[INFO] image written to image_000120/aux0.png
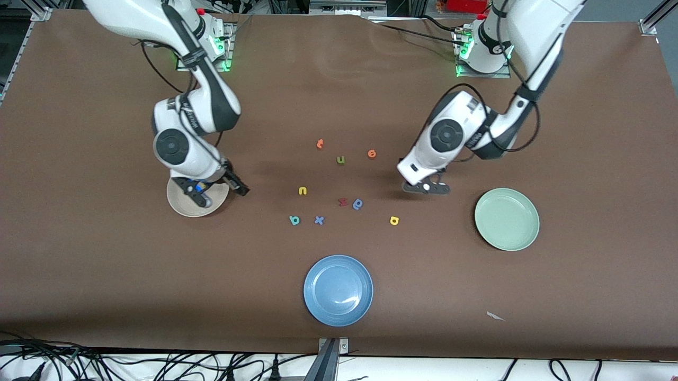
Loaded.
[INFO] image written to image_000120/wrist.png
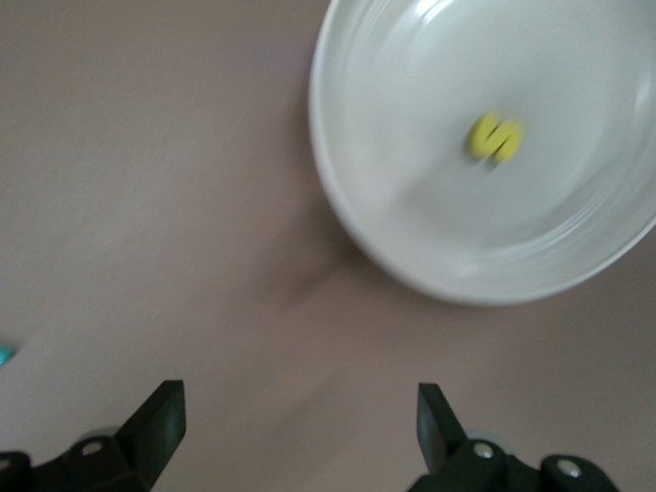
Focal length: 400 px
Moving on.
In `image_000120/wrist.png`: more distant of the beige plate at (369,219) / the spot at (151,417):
The beige plate at (369,219)
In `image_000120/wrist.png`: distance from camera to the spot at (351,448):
26.3 centimetres
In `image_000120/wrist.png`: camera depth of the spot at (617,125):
21.2 centimetres
